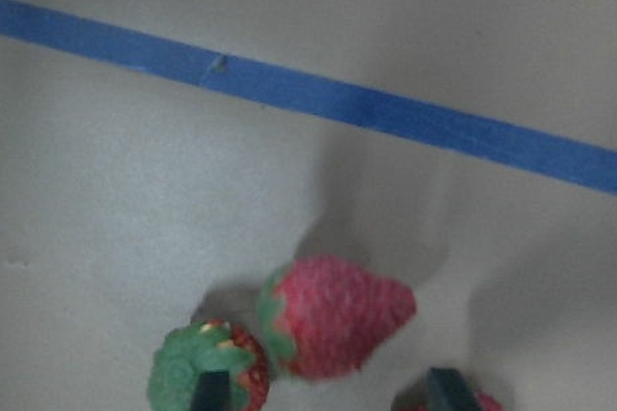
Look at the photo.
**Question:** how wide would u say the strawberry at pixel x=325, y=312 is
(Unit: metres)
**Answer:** Around 0.041 m across.

